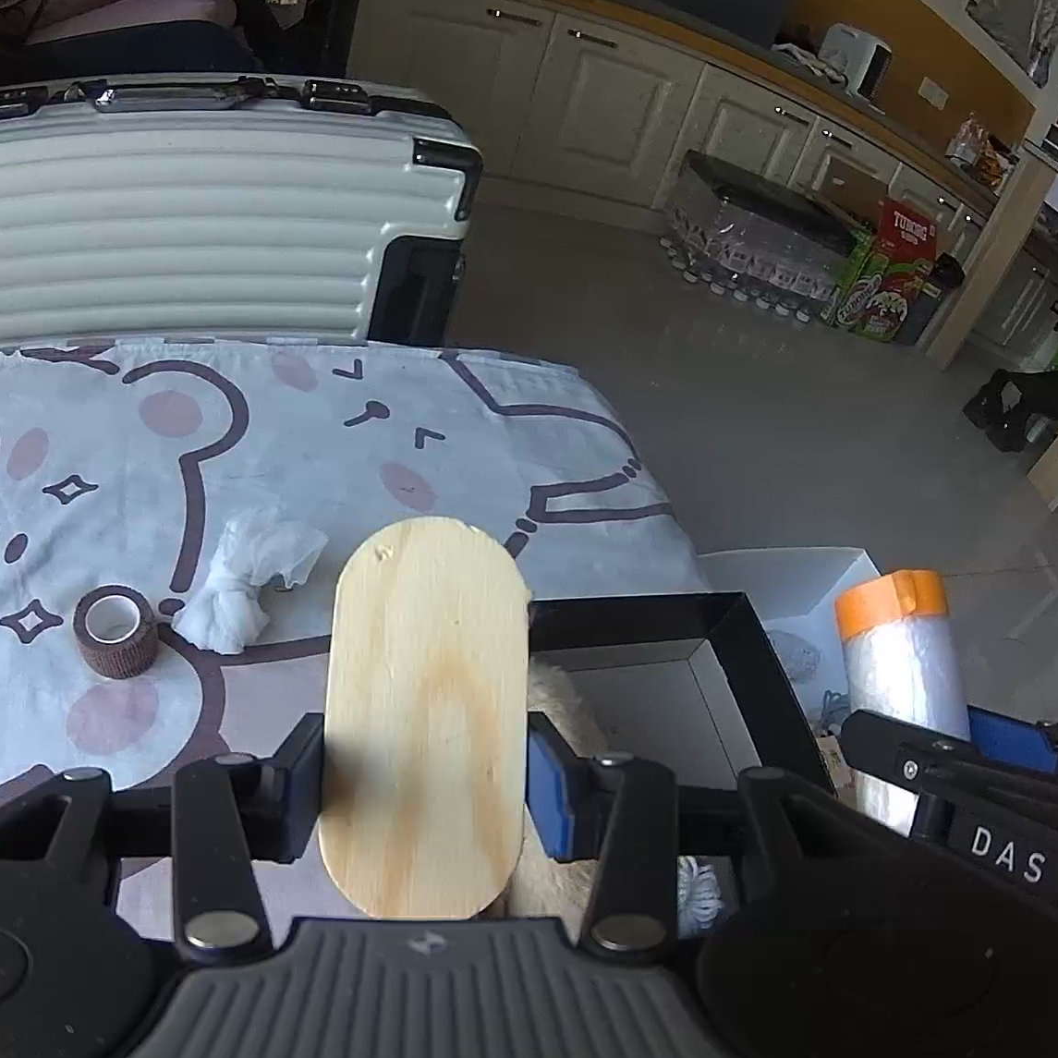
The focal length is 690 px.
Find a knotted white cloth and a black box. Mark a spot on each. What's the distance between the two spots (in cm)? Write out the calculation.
Knotted white cloth: at (252, 579), depth ≈ 34.8 cm
Black box: at (687, 662), depth ≈ 41.3 cm
Gap in the image plane ≈ 26.0 cm
Depth gap = 41.3 − 34.8 = 6.5 cm
Distance = √(gap in the image plane² + depth gap²) = √(26.0² + 6.5²) = 26.8 cm
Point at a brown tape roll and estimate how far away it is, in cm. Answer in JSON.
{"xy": [114, 632], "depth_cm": 33.3}
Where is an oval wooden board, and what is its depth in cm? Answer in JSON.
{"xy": [428, 709], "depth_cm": 14.2}
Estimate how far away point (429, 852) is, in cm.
13.4
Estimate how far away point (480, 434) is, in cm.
51.4
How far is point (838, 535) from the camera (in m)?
0.850
